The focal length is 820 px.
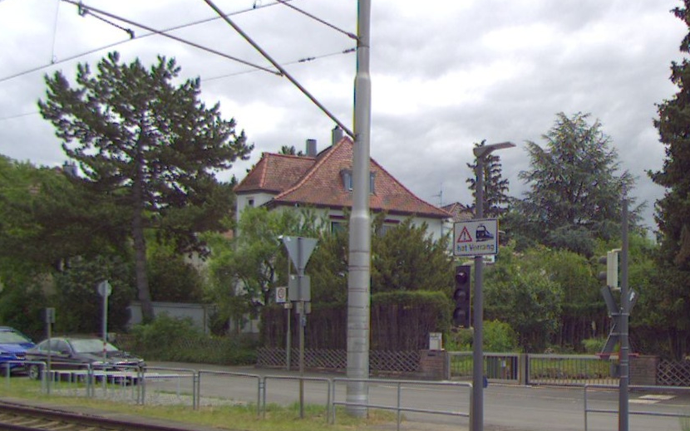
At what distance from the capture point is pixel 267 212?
3656 cm

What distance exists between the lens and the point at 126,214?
47.2 metres

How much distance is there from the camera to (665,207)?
22565 millimetres

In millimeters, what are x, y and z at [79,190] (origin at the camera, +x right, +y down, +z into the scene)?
(-12753, -998, 42841)

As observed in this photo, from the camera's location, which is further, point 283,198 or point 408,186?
point 408,186

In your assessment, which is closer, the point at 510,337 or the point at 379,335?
the point at 379,335

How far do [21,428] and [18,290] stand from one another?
3877 centimetres

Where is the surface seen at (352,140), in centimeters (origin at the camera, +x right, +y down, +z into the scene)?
(19, -142, 1696)

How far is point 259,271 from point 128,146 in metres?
12.4

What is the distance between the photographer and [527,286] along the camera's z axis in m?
31.3

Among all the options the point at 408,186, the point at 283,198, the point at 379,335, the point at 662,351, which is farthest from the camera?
the point at 408,186

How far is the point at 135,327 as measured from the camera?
128ft

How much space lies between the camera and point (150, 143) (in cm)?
4349

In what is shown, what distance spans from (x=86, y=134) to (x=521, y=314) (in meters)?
26.1

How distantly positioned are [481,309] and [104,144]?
21688 mm

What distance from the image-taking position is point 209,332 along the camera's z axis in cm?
4004

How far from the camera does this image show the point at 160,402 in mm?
18041

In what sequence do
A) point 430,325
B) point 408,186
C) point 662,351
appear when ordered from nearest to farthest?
point 662,351, point 430,325, point 408,186

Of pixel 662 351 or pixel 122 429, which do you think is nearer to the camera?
pixel 122 429

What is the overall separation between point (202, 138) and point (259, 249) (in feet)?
37.0

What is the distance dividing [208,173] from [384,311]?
55.4ft

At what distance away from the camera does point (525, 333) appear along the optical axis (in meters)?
31.9

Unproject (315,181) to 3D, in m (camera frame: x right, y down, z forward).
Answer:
(-1.33, -1.57, 41.76)
